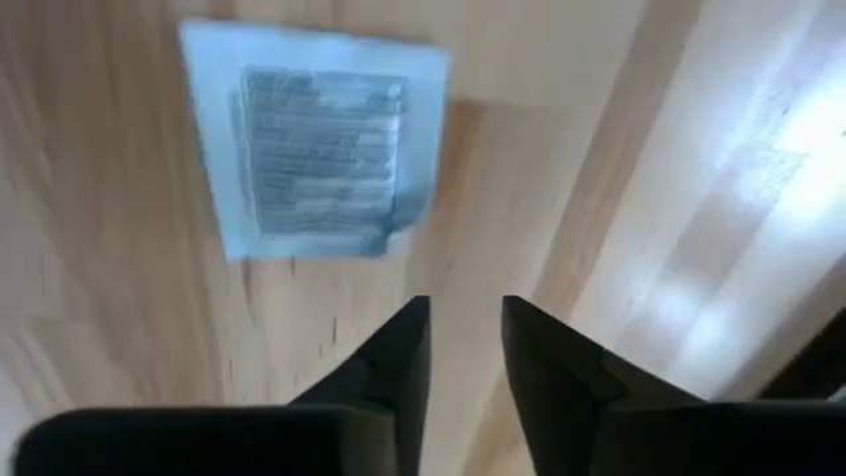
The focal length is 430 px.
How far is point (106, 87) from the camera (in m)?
0.09
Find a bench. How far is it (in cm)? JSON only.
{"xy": [635, 158], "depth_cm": 12.1}
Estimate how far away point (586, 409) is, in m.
0.06
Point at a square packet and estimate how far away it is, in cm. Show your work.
Position in the image: (317, 158)
Opposite edges: (200, 141), (440, 141)
Apparent size = 440 - 200 = 240 px
Physical size ≈ 5.7 cm
Depth = focal length × physical size / apparent size = 430 × 5.7 / 240 = 10.2 cm
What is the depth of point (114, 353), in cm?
13.7
